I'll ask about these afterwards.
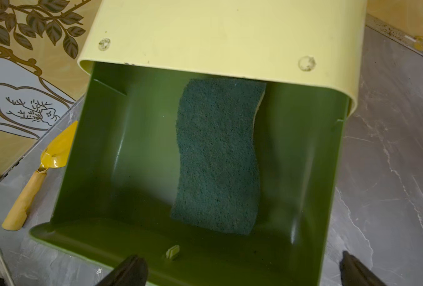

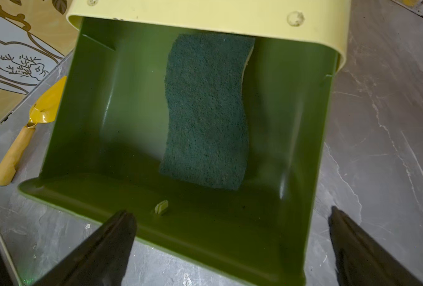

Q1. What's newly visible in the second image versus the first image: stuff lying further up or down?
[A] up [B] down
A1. [B] down

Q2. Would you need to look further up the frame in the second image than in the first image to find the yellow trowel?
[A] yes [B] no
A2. [A] yes

